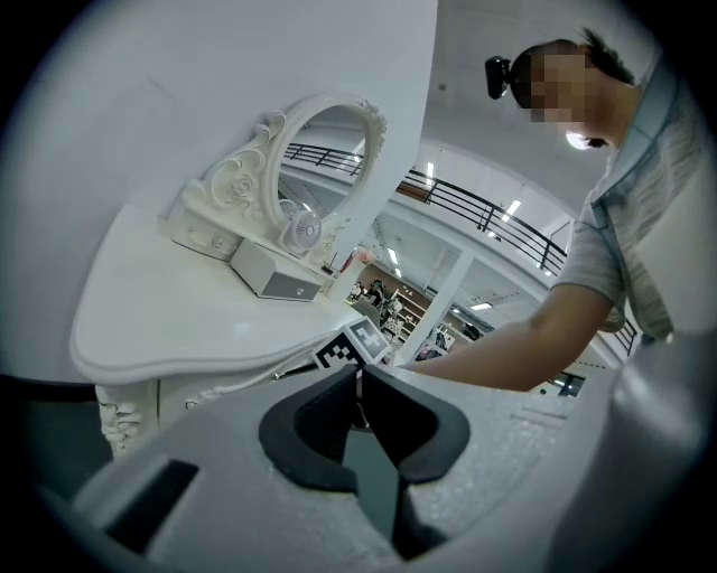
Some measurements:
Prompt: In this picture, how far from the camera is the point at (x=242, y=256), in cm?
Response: 35.8 cm or so.

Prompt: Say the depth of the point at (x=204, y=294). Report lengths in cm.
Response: The point at (x=204, y=294) sits about 21.0 cm away.

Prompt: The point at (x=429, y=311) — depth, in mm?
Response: It's roughly 2692 mm from the lens.

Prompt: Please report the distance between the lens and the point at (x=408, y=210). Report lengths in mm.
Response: Looks like 3119 mm.

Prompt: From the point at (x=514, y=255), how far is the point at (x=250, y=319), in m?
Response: Approximately 3.604 m.

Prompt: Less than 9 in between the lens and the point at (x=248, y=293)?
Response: no

